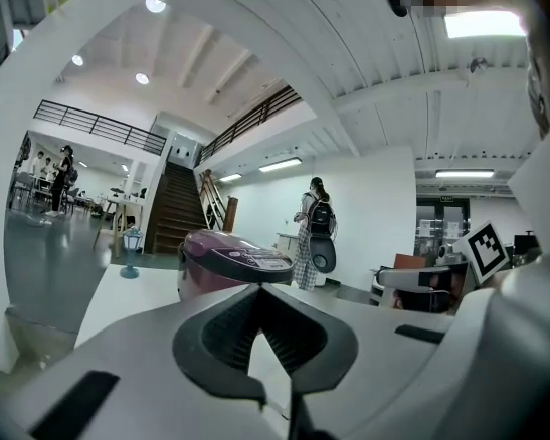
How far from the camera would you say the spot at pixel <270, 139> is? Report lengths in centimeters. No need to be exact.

250 cm

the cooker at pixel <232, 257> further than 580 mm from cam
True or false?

false

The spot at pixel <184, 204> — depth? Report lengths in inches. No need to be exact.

141 in

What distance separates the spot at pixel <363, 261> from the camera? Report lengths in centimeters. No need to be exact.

236 cm

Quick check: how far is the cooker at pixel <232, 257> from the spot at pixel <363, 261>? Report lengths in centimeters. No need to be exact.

267 cm

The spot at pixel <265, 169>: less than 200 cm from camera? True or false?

false

